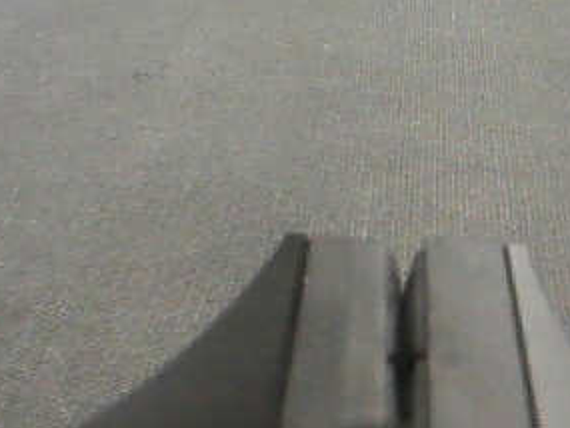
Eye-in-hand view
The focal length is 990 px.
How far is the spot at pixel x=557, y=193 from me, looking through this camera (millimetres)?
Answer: about 390 mm
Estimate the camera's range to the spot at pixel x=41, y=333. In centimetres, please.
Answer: about 32.8 cm
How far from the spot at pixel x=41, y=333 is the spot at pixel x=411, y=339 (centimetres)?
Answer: about 24.7 cm
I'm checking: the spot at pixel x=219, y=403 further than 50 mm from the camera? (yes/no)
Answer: yes
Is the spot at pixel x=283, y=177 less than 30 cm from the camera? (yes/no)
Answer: no
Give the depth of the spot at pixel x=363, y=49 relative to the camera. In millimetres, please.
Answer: about 516 mm
